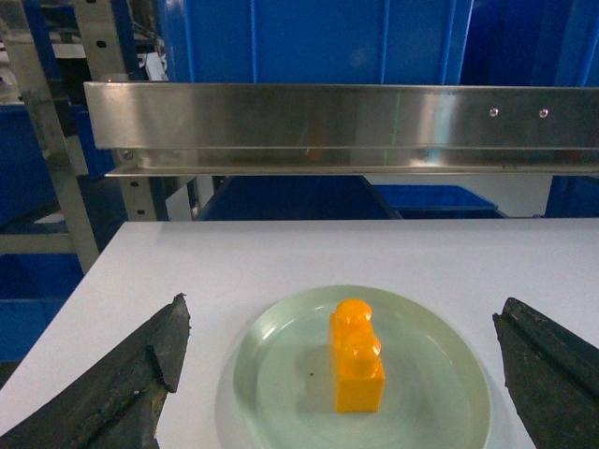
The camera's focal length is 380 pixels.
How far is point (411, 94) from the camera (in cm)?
40.3
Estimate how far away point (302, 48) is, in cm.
39.2
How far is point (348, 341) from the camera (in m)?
0.253
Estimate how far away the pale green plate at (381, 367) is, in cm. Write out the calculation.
True size ≈ 18.1 cm
Edges: (234, 367), (478, 367)
Apparent size = 478 - 234 = 244 px
Depth = focal length · true size / apparent size = 380 · 18.1 / 244 = 28.2 cm
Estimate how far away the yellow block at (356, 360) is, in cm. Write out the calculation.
True size ≈ 7.8 cm
Edges: (351, 298), (361, 412)
Apparent size = √((361 - 351)² + (412 - 298)²) = 114 px
Depth = focal length · true size / apparent size = 380 · 7.8 / 114 = 26.0 cm
